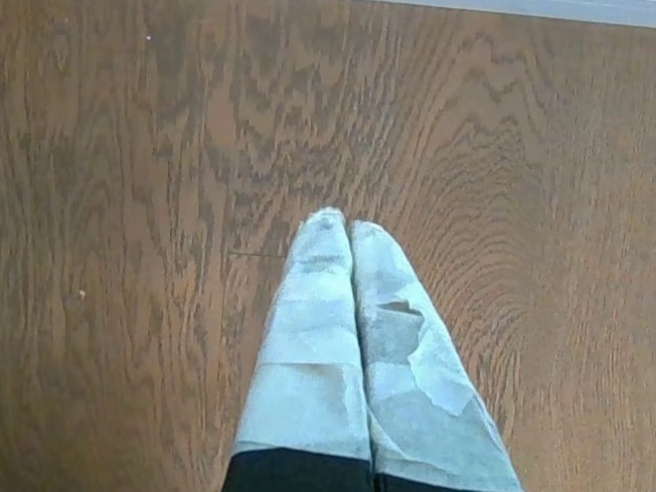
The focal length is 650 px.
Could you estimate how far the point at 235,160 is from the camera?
56.5 cm

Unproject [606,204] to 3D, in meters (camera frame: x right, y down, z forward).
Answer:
(0.248, -0.036, 0.597)

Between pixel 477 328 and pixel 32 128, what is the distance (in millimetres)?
432

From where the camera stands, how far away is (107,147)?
555mm

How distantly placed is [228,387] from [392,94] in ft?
0.98

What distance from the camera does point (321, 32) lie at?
22.26 inches

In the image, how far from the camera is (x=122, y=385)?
0.57m

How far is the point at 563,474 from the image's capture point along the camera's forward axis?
1.998 ft

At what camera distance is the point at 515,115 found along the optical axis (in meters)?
0.58

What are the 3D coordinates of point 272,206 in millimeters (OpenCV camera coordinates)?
(-50, -34, 570)

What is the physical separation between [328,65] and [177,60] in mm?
130

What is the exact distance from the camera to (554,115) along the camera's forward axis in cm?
58.7

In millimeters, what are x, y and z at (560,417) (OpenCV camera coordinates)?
(215, 159, 606)

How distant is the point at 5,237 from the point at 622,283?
1.821 feet

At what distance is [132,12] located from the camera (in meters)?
0.55

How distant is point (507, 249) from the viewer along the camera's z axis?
59.1 centimetres

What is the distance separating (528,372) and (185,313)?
1.040 feet

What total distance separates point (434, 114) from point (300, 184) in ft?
0.43
